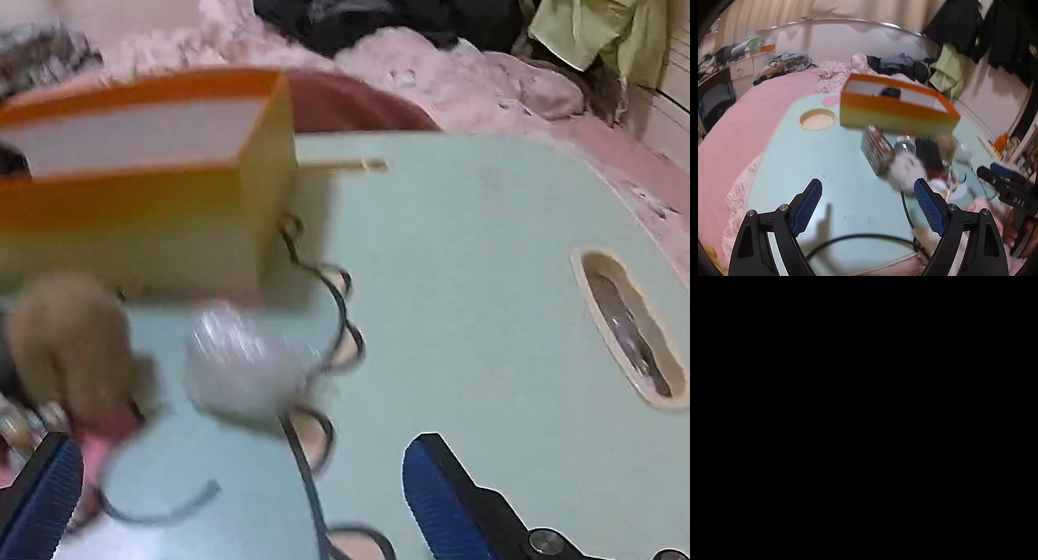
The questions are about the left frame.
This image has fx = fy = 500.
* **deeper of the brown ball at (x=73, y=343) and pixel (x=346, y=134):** pixel (x=346, y=134)
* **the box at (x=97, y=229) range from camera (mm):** 194
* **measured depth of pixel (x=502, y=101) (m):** 0.631
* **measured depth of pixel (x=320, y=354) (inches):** 7.5
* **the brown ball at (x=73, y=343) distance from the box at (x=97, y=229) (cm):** 6.8
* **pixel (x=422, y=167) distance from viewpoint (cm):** 30.9
